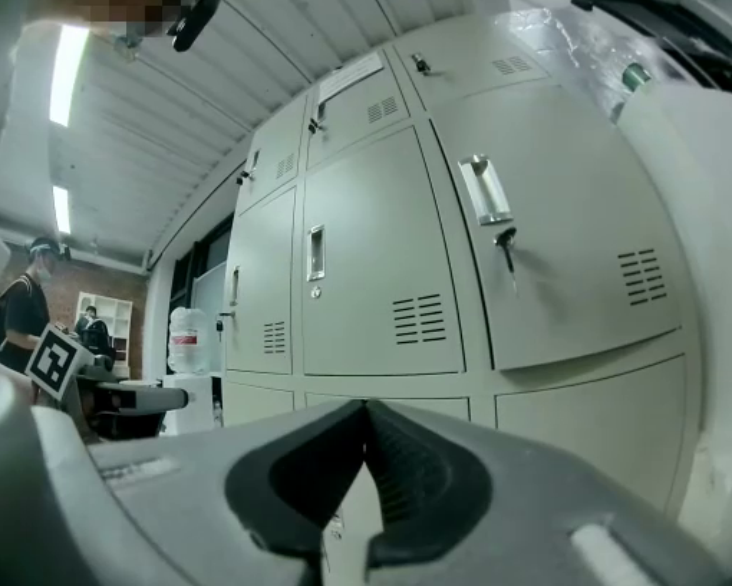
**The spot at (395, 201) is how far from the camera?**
334 mm

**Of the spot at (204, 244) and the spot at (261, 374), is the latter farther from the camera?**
No

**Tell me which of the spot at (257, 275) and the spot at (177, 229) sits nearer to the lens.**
The spot at (257, 275)

